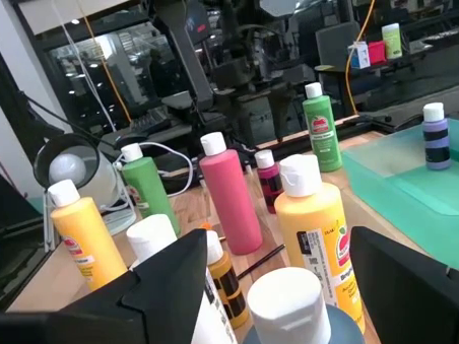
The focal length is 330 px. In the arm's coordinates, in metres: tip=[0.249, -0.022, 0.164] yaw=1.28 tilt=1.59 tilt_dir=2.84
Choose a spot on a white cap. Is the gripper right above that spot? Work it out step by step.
White cap: pixel (285, 302)
Spot straight below the gripper: (307, 313)
Error right in the image ≈ -0.007 m
Error up in the image ≈ 0.004 m
Image right, in the arm's axes = (cos(yaw), sin(yaw)) = (cos(1.28), sin(1.28)) = (0.287, 0.958)
Image up, in the arm's axes = (-sin(yaw), cos(yaw)) = (-0.958, 0.287)
Move = error right · image right + error up · image up = -0.007 · (0.287, 0.958) + 0.004 · (-0.958, 0.287) = (-0.006, -0.006) m
Target = tip + move = (0.249, -0.022) + (-0.006, -0.006) = (0.243, -0.028) m
Length of the move = √((-0.006)² + (-0.006)²) = 0.008 m
Lined up (within 0.02 m)? 0.008 < 0.02, so yes
